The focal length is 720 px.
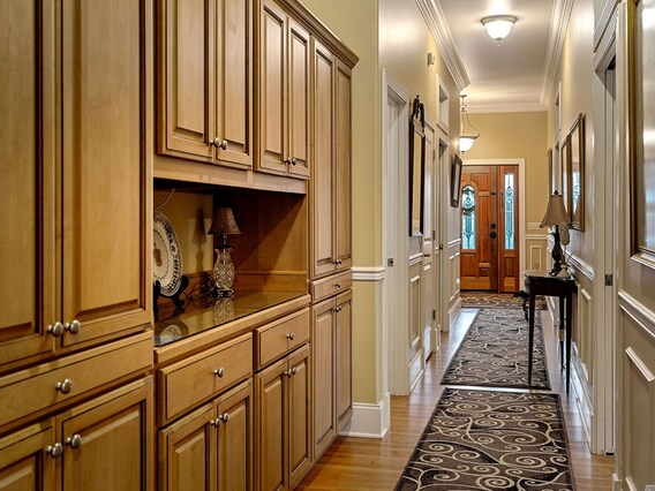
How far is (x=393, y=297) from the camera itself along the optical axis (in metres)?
4.92

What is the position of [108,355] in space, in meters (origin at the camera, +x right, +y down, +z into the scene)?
(-0.50, 0.25, 1.64)

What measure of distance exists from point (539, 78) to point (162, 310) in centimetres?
770

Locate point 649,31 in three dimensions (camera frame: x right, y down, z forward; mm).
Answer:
(991, -658, 2182)

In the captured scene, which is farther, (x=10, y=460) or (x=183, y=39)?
(x=183, y=39)

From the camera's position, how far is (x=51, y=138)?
1.45 metres

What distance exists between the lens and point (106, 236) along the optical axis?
1654mm

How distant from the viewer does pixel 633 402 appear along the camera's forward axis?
2.63 metres

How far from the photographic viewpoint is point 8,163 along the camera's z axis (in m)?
1.33

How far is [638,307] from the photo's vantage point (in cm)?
246

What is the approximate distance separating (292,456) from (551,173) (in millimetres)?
6881

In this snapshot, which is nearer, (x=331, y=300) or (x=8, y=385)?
(x=8, y=385)

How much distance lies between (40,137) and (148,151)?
0.43 metres

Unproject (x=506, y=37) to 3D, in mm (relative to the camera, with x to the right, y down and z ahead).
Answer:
(1783, -2069, 7080)

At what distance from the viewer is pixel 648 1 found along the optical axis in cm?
218

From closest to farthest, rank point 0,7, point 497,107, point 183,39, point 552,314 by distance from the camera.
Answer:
point 0,7 → point 183,39 → point 552,314 → point 497,107

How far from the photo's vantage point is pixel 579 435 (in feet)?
13.3

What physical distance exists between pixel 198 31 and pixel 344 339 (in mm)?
2024

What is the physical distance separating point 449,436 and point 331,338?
3.41ft

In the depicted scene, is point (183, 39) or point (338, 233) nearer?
point (183, 39)

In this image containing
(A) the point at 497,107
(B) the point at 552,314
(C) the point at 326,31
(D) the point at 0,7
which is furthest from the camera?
(A) the point at 497,107

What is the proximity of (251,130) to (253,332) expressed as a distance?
2.38 ft

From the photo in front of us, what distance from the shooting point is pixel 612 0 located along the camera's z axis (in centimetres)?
293
